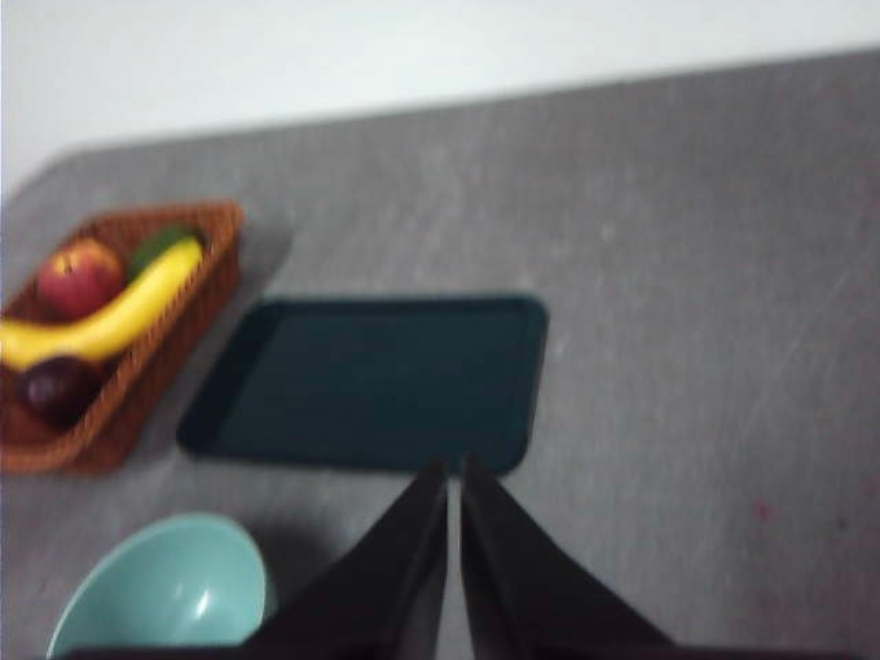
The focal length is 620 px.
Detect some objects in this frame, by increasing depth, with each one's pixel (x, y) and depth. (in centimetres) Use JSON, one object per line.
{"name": "mint green bowl", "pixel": [197, 579], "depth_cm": 36.8}
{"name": "brown basket", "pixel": [109, 428], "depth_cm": 44.8}
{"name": "dark purple fruit", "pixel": [58, 389], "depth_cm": 46.5}
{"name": "yellow banana", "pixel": [105, 333], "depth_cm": 51.4}
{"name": "red apple", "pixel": [84, 275], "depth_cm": 54.4}
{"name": "green avocado", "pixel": [165, 238], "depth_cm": 56.6}

